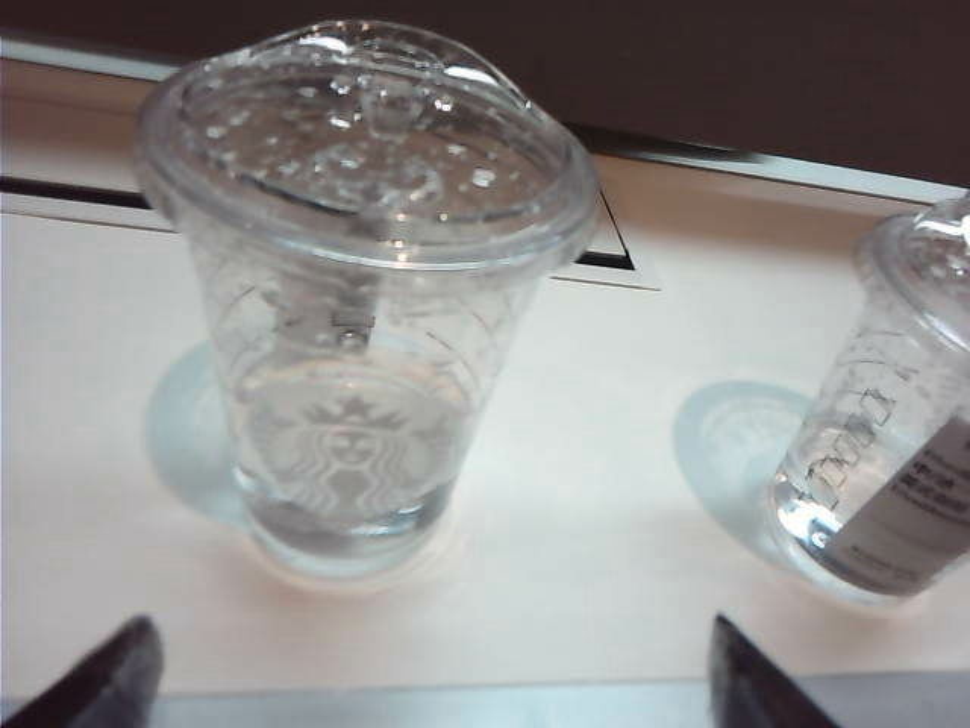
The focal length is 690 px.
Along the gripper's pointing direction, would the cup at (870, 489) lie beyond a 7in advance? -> No
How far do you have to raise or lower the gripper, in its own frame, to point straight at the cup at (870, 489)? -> Down by 2.1in
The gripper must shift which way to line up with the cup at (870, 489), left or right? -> Right
